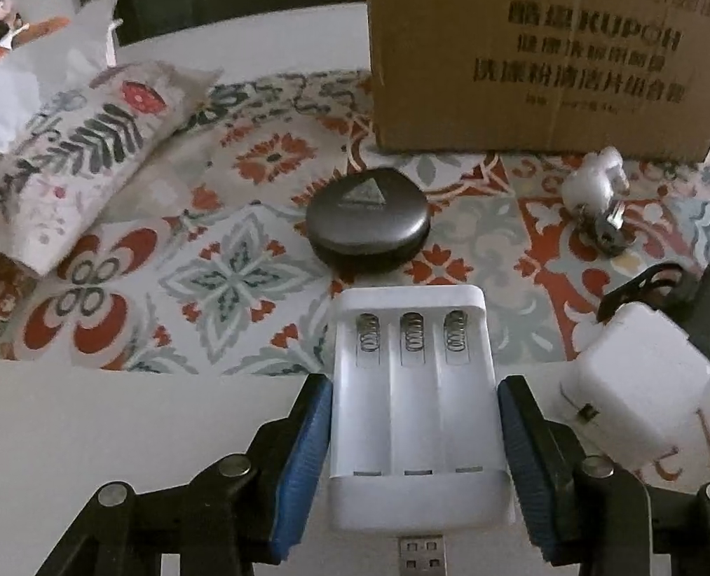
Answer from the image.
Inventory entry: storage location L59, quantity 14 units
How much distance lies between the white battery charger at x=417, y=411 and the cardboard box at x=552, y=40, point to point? approximately 18.5cm
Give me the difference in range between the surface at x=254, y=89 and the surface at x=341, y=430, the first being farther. approximately 22.7cm
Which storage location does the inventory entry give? Location L59
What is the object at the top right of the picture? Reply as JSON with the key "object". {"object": "cardboard box"}
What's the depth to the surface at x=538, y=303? approximately 16.8cm
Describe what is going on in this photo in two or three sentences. A gripper with two dark, blue-padded fingers is positioned around a white battery charger that has three empty slots and a USB plug. Beyond it, a colourful floral-tile patterned cloth covers part of a white table. A dark rounded case, keys, a white cube-shaped item, a cardboard box and a floral-patterned packet are also on the table.
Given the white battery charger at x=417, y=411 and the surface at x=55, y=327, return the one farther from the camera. the surface at x=55, y=327
